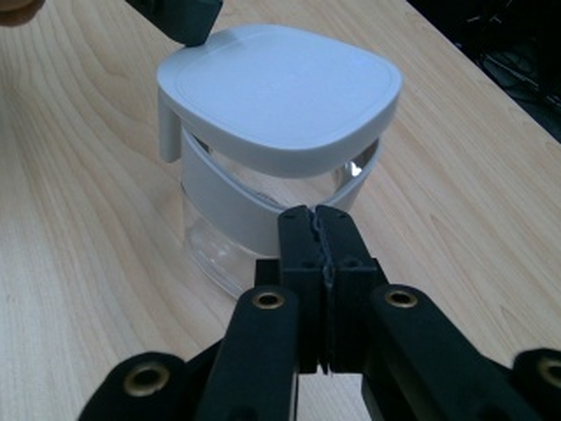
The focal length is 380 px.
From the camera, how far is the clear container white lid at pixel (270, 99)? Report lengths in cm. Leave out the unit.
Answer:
13.9
